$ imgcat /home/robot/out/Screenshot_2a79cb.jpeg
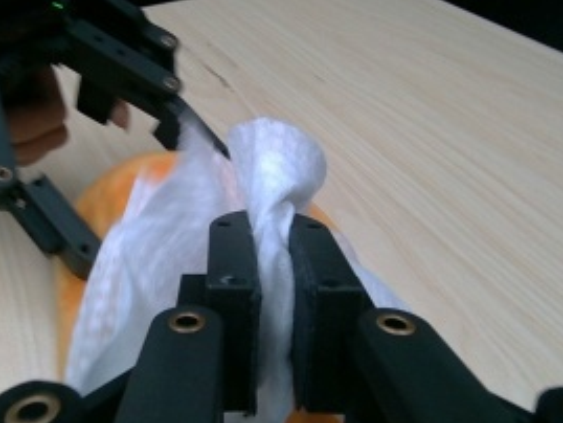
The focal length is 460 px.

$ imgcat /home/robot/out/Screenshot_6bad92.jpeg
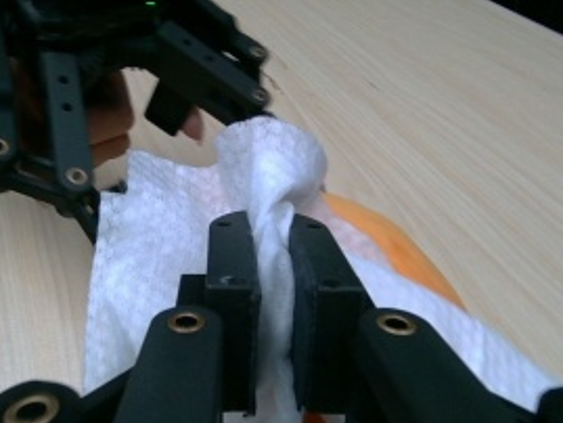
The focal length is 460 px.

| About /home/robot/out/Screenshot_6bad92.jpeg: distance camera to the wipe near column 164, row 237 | 4.6in |
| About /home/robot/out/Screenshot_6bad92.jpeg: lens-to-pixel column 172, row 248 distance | 4.5in |
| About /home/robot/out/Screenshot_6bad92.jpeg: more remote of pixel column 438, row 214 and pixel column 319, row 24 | pixel column 319, row 24 |
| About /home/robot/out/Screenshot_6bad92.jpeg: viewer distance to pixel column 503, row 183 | 13.1in |
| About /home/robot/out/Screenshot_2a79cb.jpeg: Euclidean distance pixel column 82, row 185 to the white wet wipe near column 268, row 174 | 8.5in |
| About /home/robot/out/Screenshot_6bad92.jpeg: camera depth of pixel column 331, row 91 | 15.6in |
